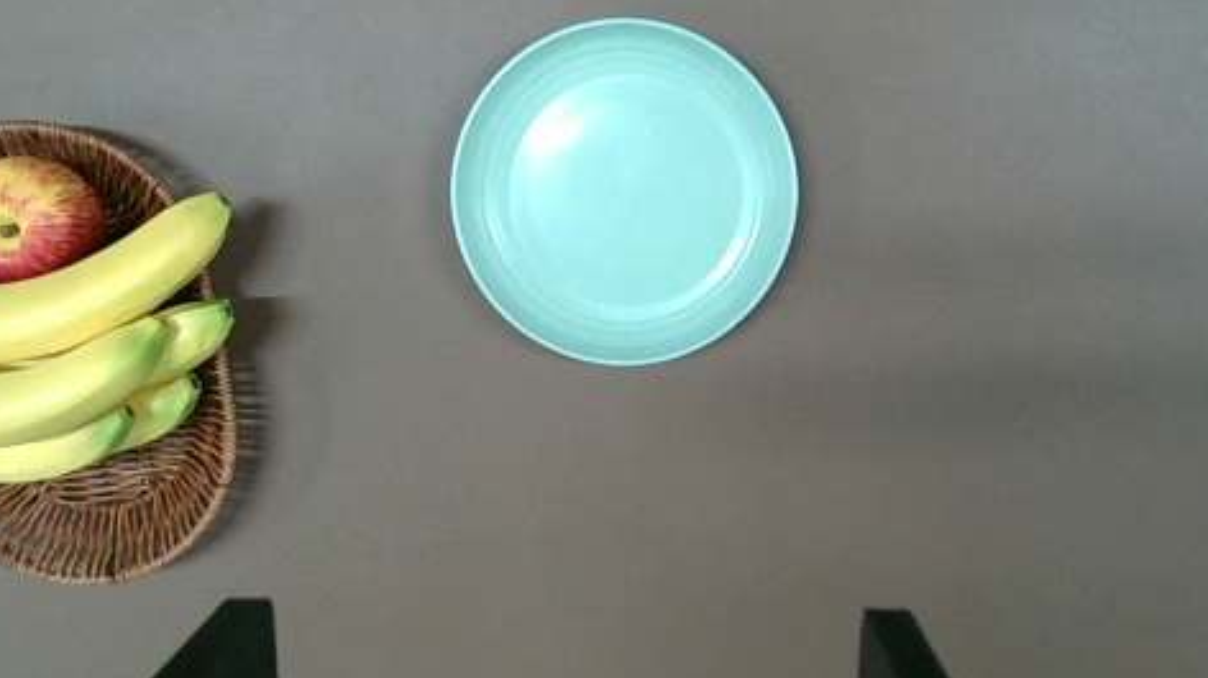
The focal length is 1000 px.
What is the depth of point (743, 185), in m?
0.580
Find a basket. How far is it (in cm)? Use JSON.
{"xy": [116, 520], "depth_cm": 61.5}
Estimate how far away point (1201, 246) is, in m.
0.589
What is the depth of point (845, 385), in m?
0.605
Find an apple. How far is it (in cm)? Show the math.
Position in the image: (24, 216)
Edges: (25, 157), (25, 277)
Span in the image = 277 - 157 = 120 px
True span: about 6.5 cm
Depth = focal length * true span / span in the image = 1000 * 6.5 / 120 = 54.2 cm
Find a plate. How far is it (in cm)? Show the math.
Position in the image: (628, 188)
Edges: (451, 191), (797, 191)
Span in the image = 797 - 451 = 346 px
True span: about 19.8 cm
Depth = focal length * true span / span in the image = 1000 * 19.8 / 346 = 57.2 cm
